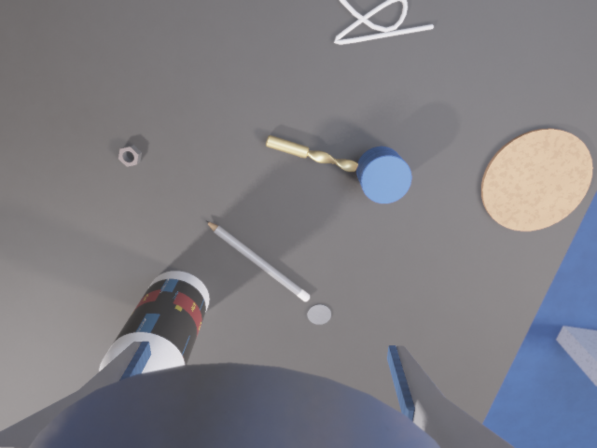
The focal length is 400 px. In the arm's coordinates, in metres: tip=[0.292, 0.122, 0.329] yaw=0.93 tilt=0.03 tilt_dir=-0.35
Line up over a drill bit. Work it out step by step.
Drill bit: at (306, 152)
Going straight down, the gripper lands at: (291, 149)
Offset right in the image ≈ 0.013 m
Offset up in the image ≈ -0.003 m
Image right, in the arm's axes = (cos(yaw), sin(yaw)) = (cos(0.93), sin(0.93)) = (0.598, 0.802)
Image up, in the arm's axes = (-sin(yaw), cos(yaw)) = (-0.802, 0.598)
Move = offset right × image right + offset up × image up = 0.013 × (0.598, 0.802) + (-0.003) × (-0.802, 0.598) = (0.010, 0.009) m
Goal = tip + move = (0.292, 0.122) + (0.010, 0.009) = (0.302, 0.131) m
Distance to move = √(0.010² + 0.009²) = 0.013 m
Lined up before the move (within 0.02 m)? 0.013 < 0.02, so yes
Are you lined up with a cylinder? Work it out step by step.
Cylinder: at (383, 175)
Going straight down, the gripper lands at: (291, 149)
Offset right in the image ≈ 0.077 m
Offset up in the image ≈ -0.014 m
Image right, in the arm's axes = (cos(yaw), sin(yaw)) = (cos(0.93), sin(0.93)) = (0.598, 0.802)
Image up, in the arm's axes = (-sin(yaw), cos(yaw)) = (-0.802, 0.598)
Move = offset right × image right + offset up × image up = 0.077 × (0.598, 0.802) + (-0.014) × (-0.802, 0.598) = (0.057, 0.053) m
Goal = tip + move = (0.292, 0.122) + (0.057, 0.053) = (0.349, 0.175) m
Distance to move = √(0.057² + 0.053²) = 0.078 m
Lined up (within 0.02 m)? 0.078 ≥ 0.02, so no
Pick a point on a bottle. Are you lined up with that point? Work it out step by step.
Bottle: at (165, 321)
Going straight down, the gripper lands at: (291, 149)
Offset right in the image ≈ -0.103 m
Offset up in the image ≈ -0.130 m
Image right, in the arm's axes = (cos(yaw), sin(yaw)) = (cos(0.93), sin(0.93)) = (0.598, 0.802)
Image up, in the arm's axes = (-sin(yaw), cos(yaw)) = (-0.802, 0.598)
Move = offset right × image right + offset up × image up = -0.103 × (0.598, 0.802) + (-0.130) × (-0.802, 0.598) = (0.043, -0.160) m
Goal = tip + move = (0.292, 0.122) + (0.043, -0.160) = (0.335, -0.038) m
Distance to move = √(0.043² + (-0.160)²) = 0.166 m
Lined up (within 0.02 m)? 0.166 ≥ 0.02, so no
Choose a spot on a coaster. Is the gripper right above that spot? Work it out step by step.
Coaster: at (536, 179)
Going straight down, the gripper lands at: (291, 149)
Offset right in the image ≈ 0.219 m
Offset up in the image ≈ -0.026 m
Image right, in the arm's axes = (cos(yaw), sin(yaw)) = (cos(0.93), sin(0.93)) = (0.598, 0.802)
Image up, in the arm's axes = (-sin(yaw), cos(yaw)) = (-0.802, 0.598)
Move = offset right × image right + offset up × image up = 0.219 × (0.598, 0.802) + (-0.026) × (-0.802, 0.598) = (0.152, 0.160) m
Goal = tip + move = (0.292, 0.122) + (0.152, 0.160) = (0.444, 0.282) m
Distance to move = √(0.152² + 0.160²) = 0.221 m
Lined up (within 0.02 m)? 0.221 ≥ 0.02, so no
